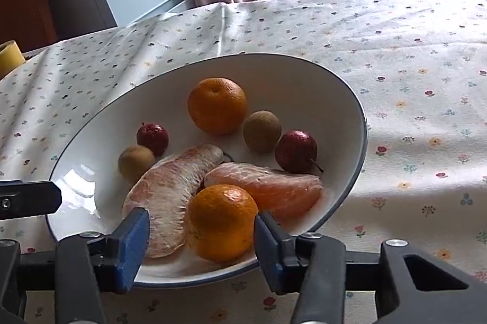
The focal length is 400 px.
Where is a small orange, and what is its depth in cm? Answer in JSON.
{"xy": [216, 100], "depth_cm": 27.4}
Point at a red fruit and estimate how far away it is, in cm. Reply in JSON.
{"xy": [151, 135], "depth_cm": 29.1}
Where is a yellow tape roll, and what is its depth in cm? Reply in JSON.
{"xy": [7, 56], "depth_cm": 59.2}
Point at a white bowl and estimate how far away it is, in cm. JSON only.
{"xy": [307, 97], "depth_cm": 26.1}
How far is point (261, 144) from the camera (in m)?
0.26
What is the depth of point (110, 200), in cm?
26.4
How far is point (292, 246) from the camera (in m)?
0.10
